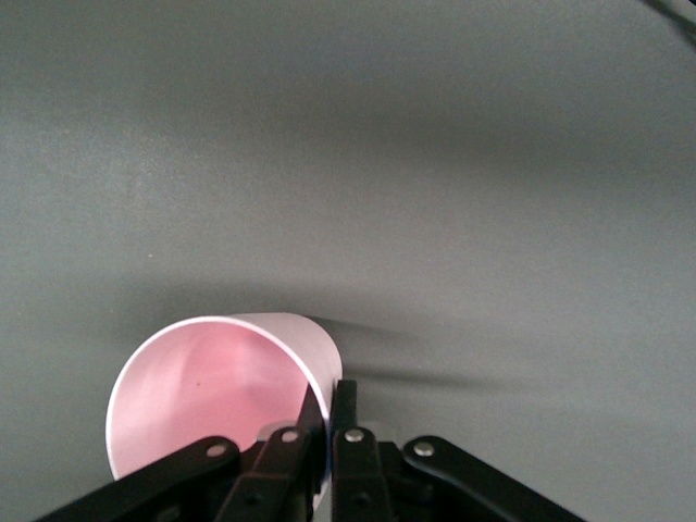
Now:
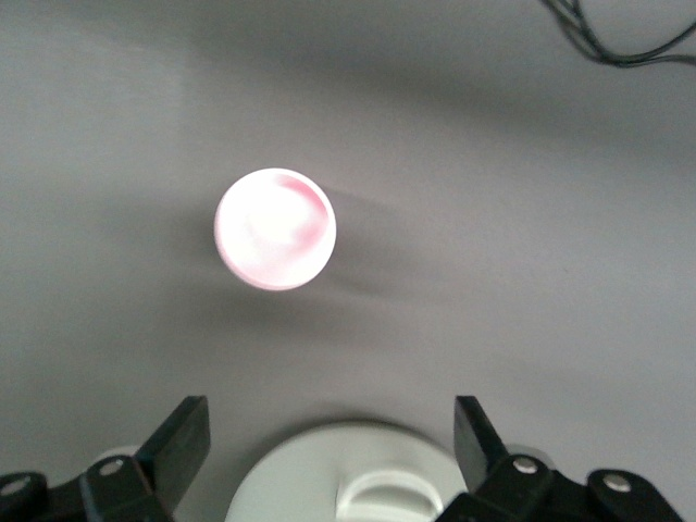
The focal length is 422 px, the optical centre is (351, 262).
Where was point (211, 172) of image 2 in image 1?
[171, 296]
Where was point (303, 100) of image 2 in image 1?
[304, 179]
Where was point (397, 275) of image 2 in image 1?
[473, 435]
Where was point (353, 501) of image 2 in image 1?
out of view
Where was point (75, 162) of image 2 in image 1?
out of view
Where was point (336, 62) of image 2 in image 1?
[349, 120]
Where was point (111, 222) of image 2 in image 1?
[23, 383]
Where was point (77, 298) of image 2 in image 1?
out of view
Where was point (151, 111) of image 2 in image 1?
[82, 215]
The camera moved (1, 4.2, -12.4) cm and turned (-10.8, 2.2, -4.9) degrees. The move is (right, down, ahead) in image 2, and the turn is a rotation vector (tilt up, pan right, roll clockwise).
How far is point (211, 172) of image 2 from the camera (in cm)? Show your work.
Same point in image 1: (171, 296)
Lens distortion: small
With the camera's turn undone = (171, 296) rotated by (10.8, -2.2, 4.9) degrees = (151, 200)
Shift in x = 151 - 211 = -60 px
Pixels from centre = 151 - 351 = -200 px
Depth = (focal length × move right - pixels from centre × move ahead) / shift = (422 × 1 - (-200) × (-12.4)) / (-60) = (422 - 2480) / (-60) = -2058 / (-60) = 34.3 cm
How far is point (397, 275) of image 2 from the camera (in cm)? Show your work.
Same point in image 1: (473, 435)
Lens distortion: small
With the camera's turn undone = (473, 435) rotated by (10.8, -2.2, 4.9) degrees = (438, 355)
Shift in y = 355 - 275 = 80 px
Pixels from centre = 355 - 262 = 93 px
Depth = (focal length × move down - pixels from centre × move ahead) / shift = (422 × 4.2 - 93 × (-12.4)) / 80 = (1772.4 - (-1153.2)) / 80 = 2925.6 / 80 = 36.6 cm
